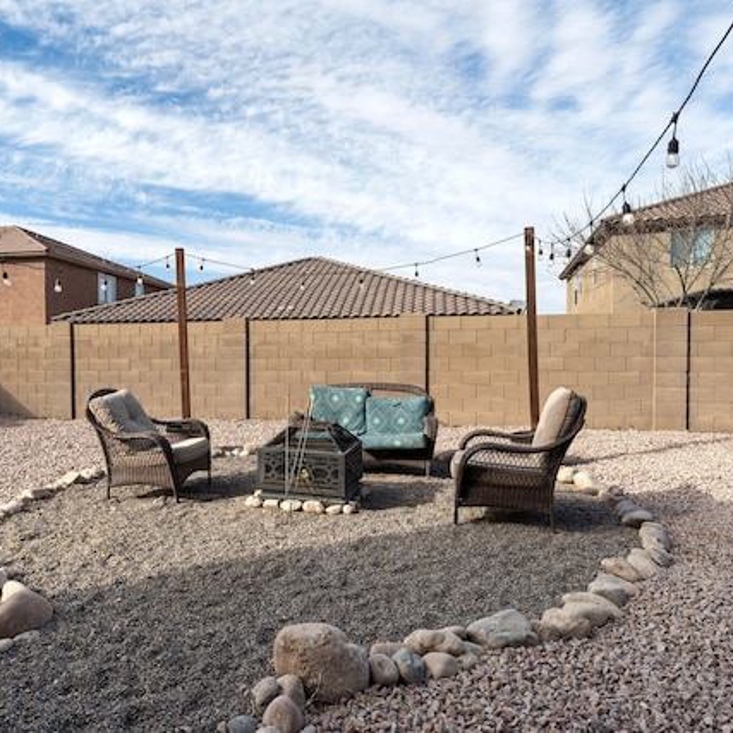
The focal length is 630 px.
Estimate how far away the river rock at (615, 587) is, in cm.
319.7
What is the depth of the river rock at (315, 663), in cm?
227.1
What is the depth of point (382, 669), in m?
2.324
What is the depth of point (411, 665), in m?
2.352
